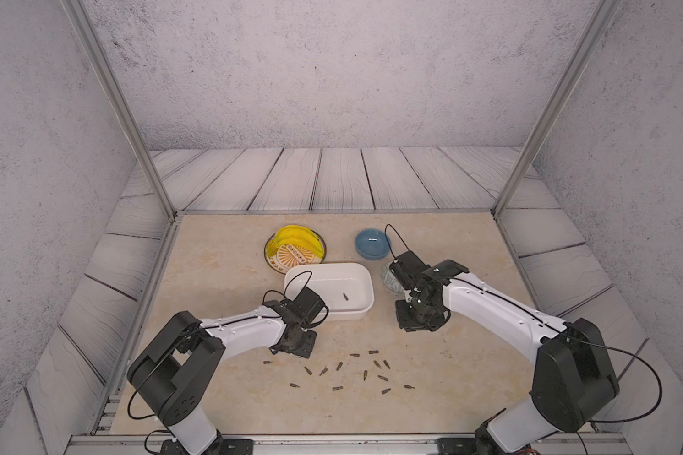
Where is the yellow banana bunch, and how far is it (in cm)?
(301, 235), 108.5 cm
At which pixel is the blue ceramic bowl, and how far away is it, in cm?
(372, 245), 112.0 cm
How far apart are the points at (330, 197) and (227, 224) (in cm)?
37.3
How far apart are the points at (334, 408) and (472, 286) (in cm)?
45.8
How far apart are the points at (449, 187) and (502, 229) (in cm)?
25.5
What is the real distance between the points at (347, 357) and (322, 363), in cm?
6.9
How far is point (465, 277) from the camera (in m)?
0.602
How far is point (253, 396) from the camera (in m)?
0.835
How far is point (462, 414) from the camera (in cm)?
81.0
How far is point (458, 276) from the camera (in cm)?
60.7
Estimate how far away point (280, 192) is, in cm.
120.4
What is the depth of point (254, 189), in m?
1.202
